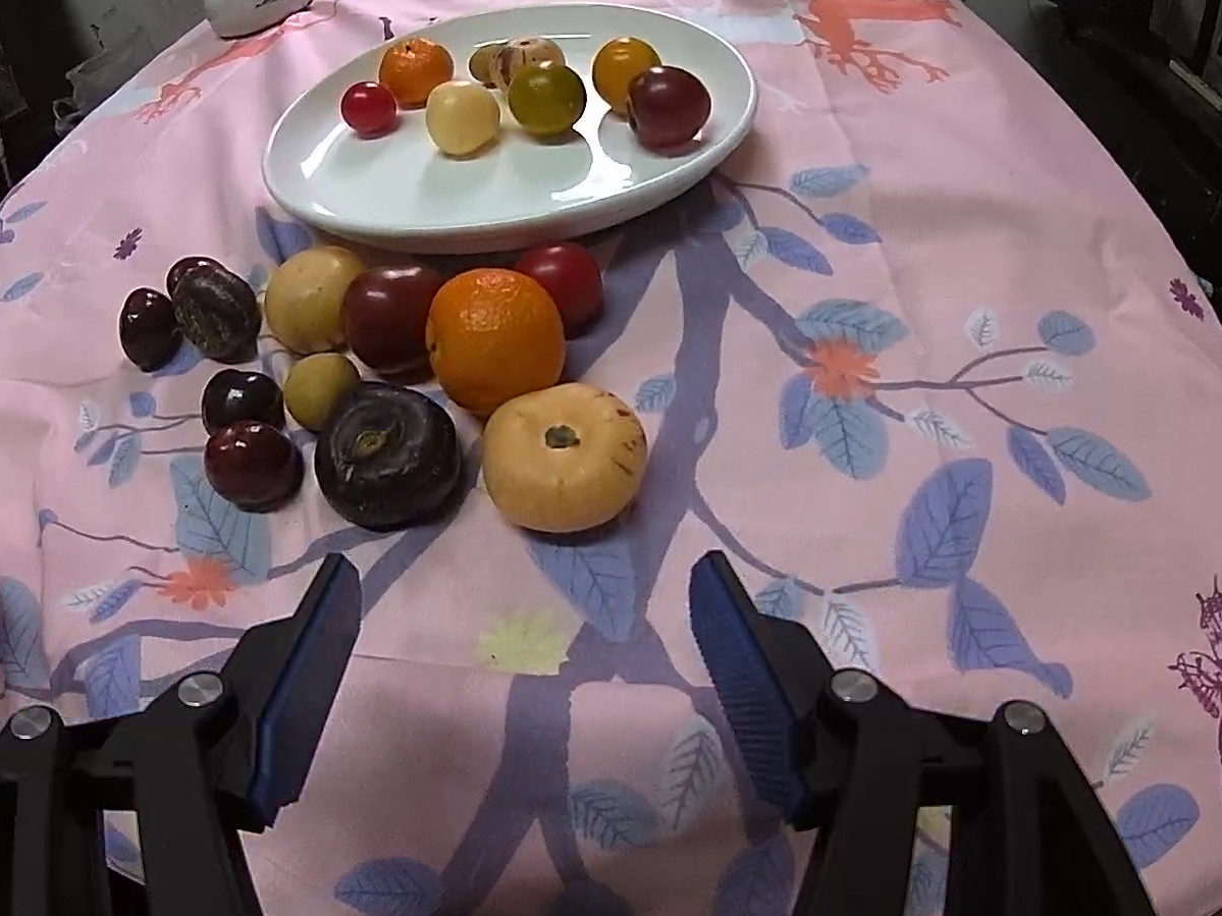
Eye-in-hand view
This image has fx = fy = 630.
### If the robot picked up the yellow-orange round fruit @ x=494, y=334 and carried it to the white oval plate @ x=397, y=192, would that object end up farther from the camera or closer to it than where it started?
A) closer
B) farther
B

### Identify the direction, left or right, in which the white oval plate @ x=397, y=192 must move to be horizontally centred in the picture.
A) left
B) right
B

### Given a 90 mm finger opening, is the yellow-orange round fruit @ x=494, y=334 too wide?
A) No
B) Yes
A

